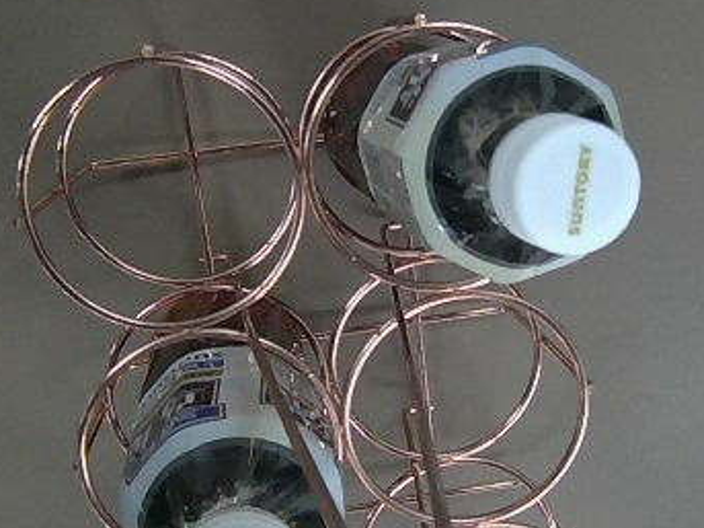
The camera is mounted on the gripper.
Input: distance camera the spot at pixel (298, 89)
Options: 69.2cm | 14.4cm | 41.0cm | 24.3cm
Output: 41.0cm
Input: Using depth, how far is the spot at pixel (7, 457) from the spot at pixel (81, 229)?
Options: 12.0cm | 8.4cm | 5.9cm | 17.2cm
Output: 12.0cm
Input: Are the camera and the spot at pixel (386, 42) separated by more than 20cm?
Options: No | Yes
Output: Yes
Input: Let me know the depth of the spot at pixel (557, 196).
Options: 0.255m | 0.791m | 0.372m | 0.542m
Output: 0.255m
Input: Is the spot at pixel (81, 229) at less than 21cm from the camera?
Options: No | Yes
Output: No
